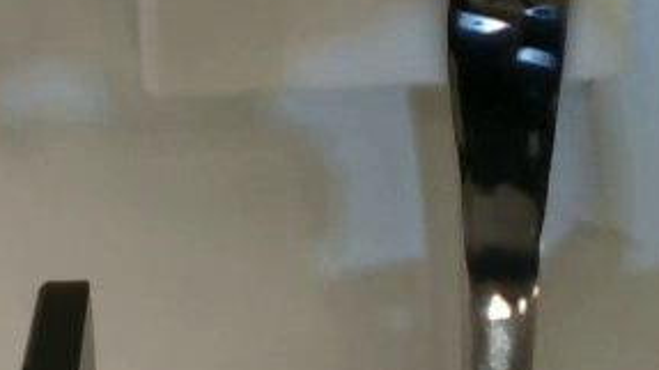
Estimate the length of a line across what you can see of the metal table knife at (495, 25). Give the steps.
Actual size ≈ 1.7 cm
Endpoints: (447, 22), (566, 31)
Size in pixels = sqrt((566 - 447)^2 + (31 - 22)^2) = 119 px
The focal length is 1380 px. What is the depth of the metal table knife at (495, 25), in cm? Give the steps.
Distance = focal length * actual size / size in pixels = 1380 * 1.7 / 119 = 19.7 cm
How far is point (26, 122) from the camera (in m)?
0.239
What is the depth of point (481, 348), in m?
0.227
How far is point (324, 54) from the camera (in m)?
0.221
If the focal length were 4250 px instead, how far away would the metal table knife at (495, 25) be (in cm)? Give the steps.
Distance = focal length * actual size / size in pixels = 4250 * 1.7 / 119 = 60.7 cm
